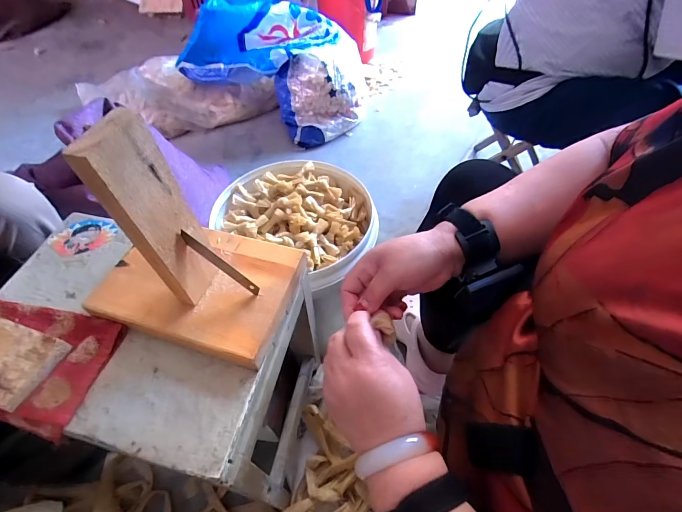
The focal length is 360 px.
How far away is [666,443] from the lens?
161mm

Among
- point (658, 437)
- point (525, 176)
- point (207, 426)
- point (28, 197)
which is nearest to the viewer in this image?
point (658, 437)

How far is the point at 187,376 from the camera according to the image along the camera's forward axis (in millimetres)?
359

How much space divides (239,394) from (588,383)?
284mm

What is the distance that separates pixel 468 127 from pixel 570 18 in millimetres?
708

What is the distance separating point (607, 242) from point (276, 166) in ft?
1.98

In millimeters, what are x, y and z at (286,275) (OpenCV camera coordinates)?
(-61, 22, 400)

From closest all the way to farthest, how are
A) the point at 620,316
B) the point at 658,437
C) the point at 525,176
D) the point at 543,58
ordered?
the point at 658,437 → the point at 620,316 → the point at 525,176 → the point at 543,58

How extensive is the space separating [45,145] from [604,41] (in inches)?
73.09

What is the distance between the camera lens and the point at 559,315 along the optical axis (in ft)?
0.75

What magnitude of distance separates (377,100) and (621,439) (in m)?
1.53

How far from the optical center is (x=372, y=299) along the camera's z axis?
35.7 cm

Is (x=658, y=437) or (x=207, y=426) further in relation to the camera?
(x=207, y=426)

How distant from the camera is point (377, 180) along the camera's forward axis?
45.82 inches

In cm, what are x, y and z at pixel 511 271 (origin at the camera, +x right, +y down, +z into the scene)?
(17.0, 1.5, 35.7)

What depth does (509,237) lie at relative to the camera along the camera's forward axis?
1.160 feet

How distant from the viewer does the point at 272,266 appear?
40.9 centimetres

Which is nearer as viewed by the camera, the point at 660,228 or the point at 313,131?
the point at 660,228

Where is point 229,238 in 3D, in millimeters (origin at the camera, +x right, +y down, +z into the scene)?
(-136, -21, 438)

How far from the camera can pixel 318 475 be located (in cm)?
64.7

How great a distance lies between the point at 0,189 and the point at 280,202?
17.26 inches

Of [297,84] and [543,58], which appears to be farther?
[297,84]

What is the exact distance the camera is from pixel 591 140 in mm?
364
